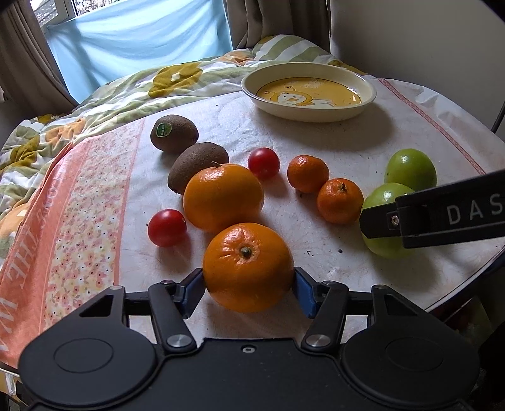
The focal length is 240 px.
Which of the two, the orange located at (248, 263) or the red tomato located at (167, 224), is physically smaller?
The red tomato

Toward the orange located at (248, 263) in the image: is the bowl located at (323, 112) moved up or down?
Down

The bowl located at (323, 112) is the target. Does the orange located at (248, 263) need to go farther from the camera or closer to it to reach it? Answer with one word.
Farther

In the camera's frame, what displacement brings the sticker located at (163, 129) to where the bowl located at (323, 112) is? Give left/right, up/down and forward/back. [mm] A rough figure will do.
Right 184 mm, up 18 mm, back 8 mm

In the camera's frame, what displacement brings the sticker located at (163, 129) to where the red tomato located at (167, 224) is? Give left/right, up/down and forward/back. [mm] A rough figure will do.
Right 34 mm, down 109 mm, back 68 mm

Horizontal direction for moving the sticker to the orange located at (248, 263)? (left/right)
Right

